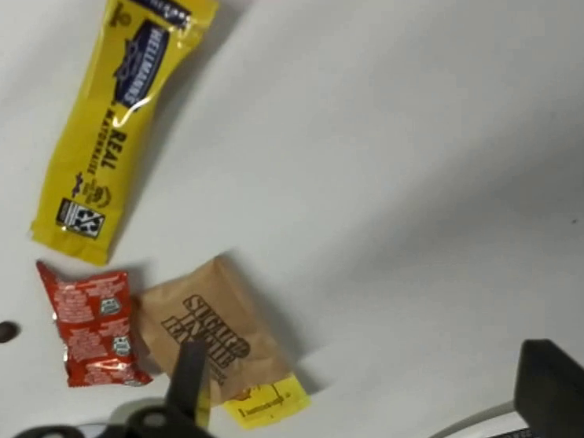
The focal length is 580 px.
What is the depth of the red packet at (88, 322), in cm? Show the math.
Physical size ≈ 3.0 cm
Edge pixels: (58, 330), (131, 313)
Apparent size = √((131 - 58)² + (330 - 313)²) = 75 px
Distance = focal length × physical size / apparent size = 580 × 3.0 / 75 = 23.2 cm
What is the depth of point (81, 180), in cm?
19.5
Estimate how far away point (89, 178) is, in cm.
19.4
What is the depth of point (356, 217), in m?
0.216
